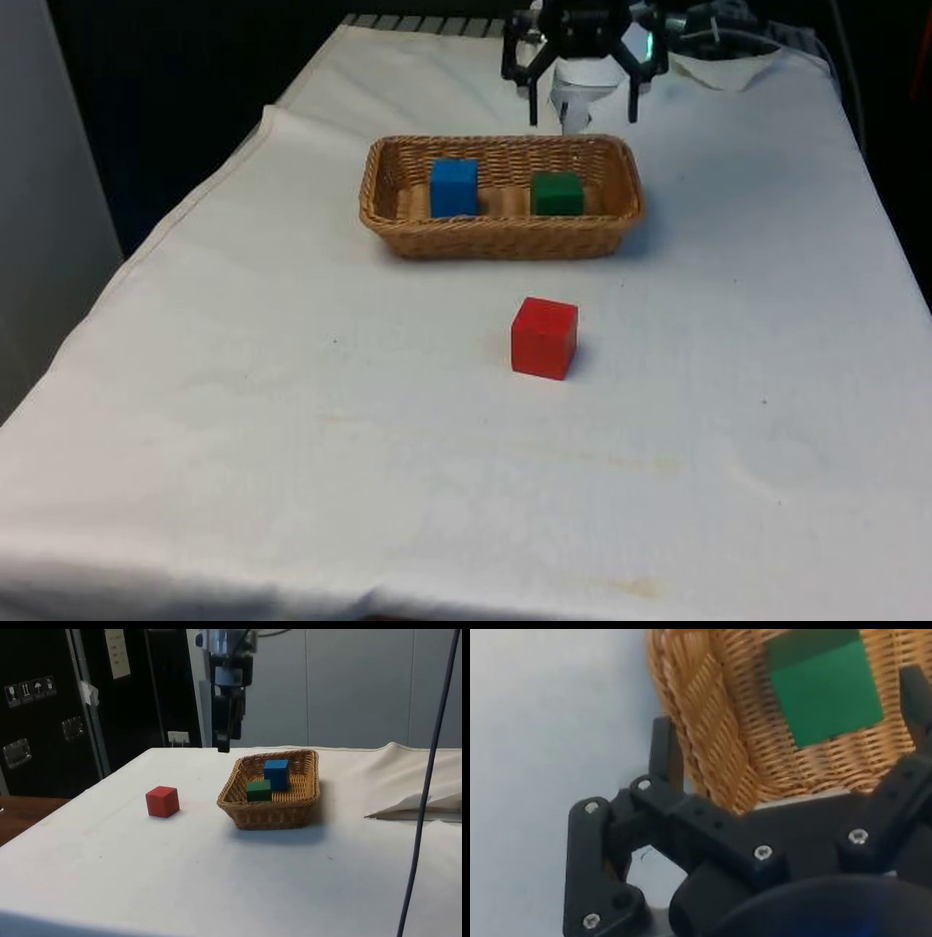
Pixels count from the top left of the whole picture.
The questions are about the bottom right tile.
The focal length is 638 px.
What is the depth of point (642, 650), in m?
0.400
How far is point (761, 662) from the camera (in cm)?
38.6
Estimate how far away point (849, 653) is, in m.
0.323
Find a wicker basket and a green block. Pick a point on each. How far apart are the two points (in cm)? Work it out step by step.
Wicker basket: at (686, 707), depth ≈ 35.3 cm
Green block: at (824, 677), depth ≈ 33.0 cm
Difference across the image ≈ 7.2 cm
Depth difference = 35.3 - 33.0 = 2.3 cm
Straight-line distance = √(difference across the image² + depth difference²) = √(7.2² + 2.3²) = 7.6 cm
